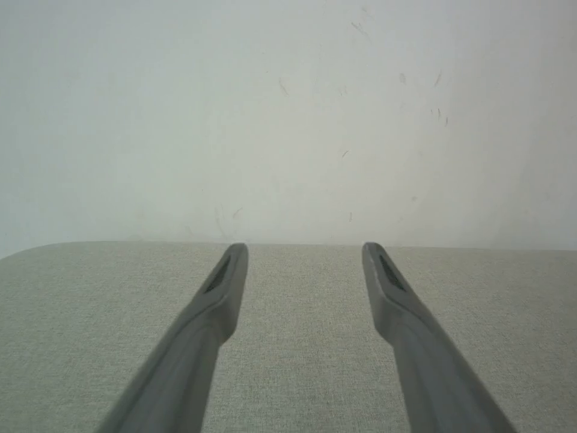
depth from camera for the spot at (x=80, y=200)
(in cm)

57.5 cm or so.

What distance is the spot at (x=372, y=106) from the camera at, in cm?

Approximately 49.0 cm.

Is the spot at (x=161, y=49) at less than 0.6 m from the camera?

yes

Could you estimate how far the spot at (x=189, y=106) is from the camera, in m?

The camera is 0.496 m from the spot at (x=189, y=106).

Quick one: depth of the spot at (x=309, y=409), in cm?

Close to 21.6 cm.

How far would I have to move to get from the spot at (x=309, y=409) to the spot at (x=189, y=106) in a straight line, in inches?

~18.1 in

